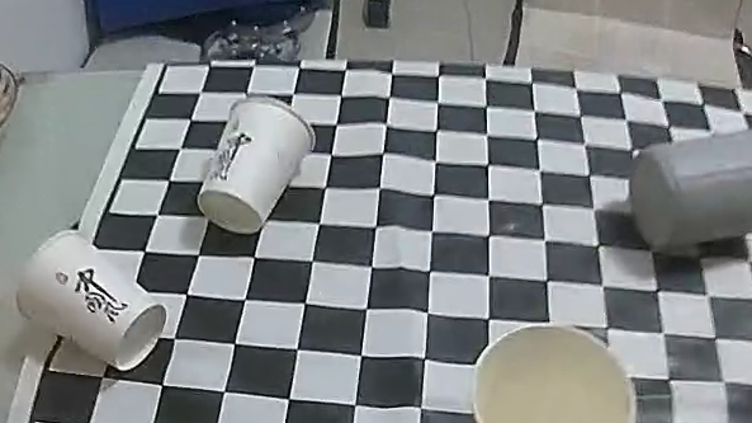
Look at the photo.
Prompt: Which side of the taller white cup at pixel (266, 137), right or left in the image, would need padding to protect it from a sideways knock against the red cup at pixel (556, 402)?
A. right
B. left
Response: A

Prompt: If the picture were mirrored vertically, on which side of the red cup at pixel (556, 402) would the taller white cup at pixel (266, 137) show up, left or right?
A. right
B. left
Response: B

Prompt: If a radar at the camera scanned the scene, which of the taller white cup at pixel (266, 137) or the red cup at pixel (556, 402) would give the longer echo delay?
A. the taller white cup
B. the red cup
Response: A

